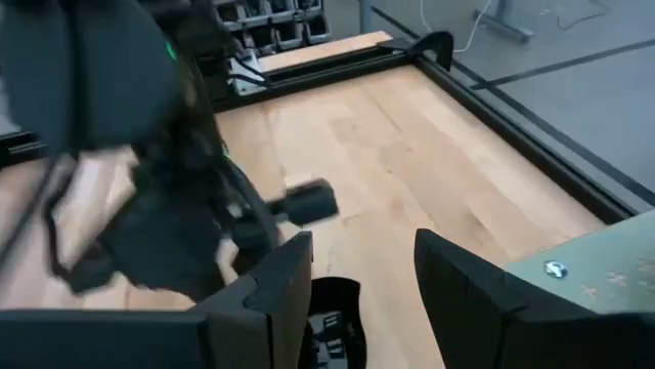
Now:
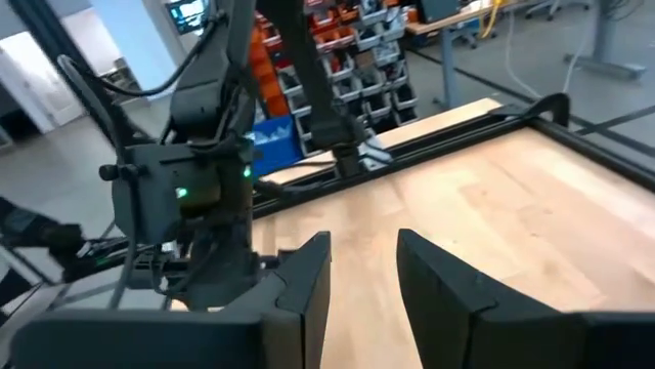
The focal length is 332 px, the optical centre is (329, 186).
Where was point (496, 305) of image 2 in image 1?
on the gripper
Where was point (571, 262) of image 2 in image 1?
[418, 201]
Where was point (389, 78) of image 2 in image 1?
[301, 5]
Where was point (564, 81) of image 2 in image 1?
[469, 37]
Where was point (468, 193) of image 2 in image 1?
[338, 127]
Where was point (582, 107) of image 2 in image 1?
[479, 63]
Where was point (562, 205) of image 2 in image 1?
[423, 144]
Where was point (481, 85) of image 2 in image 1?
[396, 29]
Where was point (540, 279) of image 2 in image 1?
[386, 216]
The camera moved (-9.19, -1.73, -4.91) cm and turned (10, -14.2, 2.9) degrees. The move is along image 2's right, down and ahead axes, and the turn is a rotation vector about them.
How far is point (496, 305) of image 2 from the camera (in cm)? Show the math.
In image 1: it moves with the camera, so can't triangulate
Estimated depth ≈ 5.9 cm
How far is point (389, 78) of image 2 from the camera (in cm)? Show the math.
In image 1: (301, 5)
Lens distortion: small
Without the rotation = (301, 5) rotated by (-10, 14.2, -2.9) degrees = (376, 73)
Shift in x = 376 - 389 = -13 px
Pixels from centre = 376 - 329 = 47 px
Depth = (focal length × move right - pixels from centre × move ahead) / shift = (332 × (-9.19) - 47 × (-4.91)) / (-13) = (-3051.08 - (-230.77)) / (-13) = -2820.31 / (-13) = 216.9 cm
